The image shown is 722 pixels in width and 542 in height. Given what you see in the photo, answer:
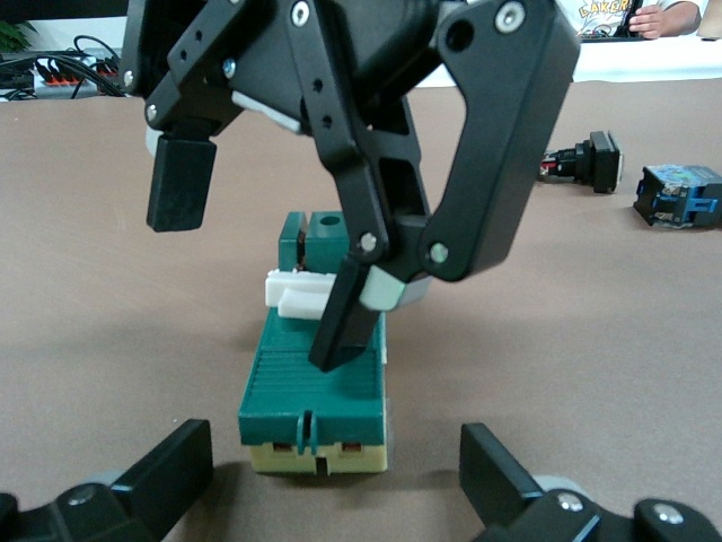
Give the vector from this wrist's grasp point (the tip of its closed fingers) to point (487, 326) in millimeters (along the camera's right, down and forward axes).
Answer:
(67, -39, 37)

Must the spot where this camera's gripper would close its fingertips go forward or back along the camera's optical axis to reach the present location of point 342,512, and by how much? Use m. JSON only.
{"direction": "back", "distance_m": 0.033}

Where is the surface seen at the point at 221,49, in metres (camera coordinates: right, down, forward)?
(-0.042, -0.066, 0.127)

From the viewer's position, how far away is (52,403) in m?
0.170

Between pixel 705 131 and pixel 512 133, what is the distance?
0.490 metres

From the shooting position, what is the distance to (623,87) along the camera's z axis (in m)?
0.631

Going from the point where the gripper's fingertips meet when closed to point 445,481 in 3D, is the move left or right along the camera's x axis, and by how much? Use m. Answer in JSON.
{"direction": "right", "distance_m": 0.036}

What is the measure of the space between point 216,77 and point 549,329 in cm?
16.9

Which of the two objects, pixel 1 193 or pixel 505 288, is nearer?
pixel 505 288

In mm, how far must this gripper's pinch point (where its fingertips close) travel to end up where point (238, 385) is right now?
46

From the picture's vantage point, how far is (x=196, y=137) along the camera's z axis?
0.520 feet

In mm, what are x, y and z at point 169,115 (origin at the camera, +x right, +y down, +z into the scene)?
(-65, -53, 144)

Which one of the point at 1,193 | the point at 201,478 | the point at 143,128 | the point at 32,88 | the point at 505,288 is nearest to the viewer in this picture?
the point at 201,478

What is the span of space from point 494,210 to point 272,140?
40.4cm

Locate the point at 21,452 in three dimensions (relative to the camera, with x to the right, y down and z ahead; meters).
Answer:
(-0.120, 0.062, 0.152)

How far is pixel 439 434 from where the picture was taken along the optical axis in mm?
154

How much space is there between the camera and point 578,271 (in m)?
0.237

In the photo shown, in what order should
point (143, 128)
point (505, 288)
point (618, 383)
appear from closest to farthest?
point (618, 383)
point (505, 288)
point (143, 128)

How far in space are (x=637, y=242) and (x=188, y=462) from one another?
0.265 m

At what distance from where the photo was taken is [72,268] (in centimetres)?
25.4

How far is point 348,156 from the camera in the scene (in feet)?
0.350

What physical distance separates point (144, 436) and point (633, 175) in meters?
0.381

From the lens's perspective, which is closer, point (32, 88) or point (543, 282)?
point (543, 282)

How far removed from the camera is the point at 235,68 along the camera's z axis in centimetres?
12.9

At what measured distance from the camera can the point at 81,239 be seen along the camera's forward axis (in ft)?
0.929

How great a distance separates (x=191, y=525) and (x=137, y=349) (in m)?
0.092

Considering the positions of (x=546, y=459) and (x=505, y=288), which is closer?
(x=546, y=459)
